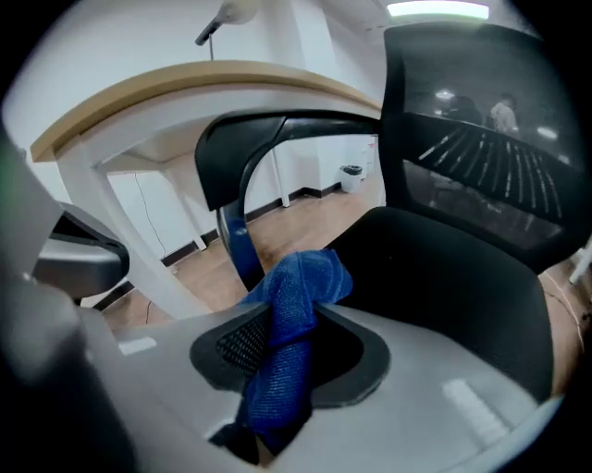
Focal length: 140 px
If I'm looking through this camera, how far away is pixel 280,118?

approximately 110 millimeters

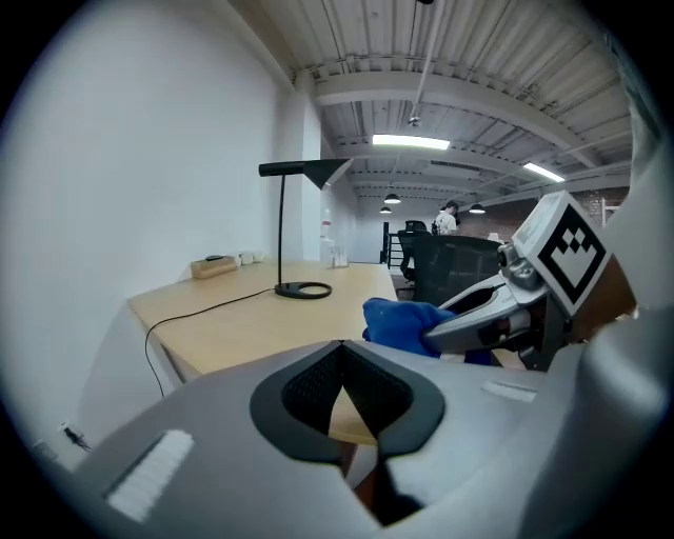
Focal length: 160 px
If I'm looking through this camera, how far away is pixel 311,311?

approximately 457 millimeters

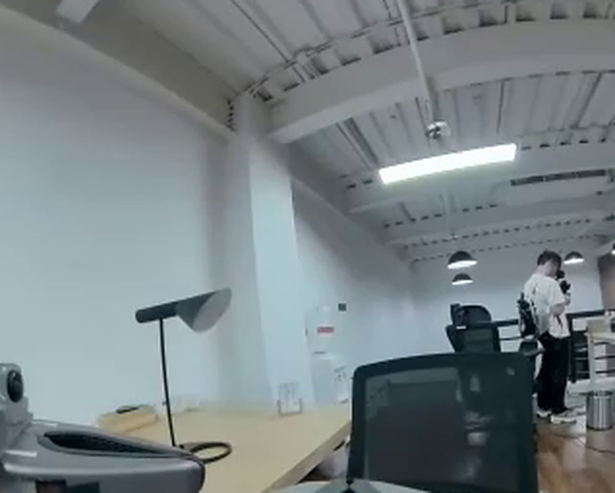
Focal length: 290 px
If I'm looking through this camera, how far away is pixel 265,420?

approximately 1030 millimeters

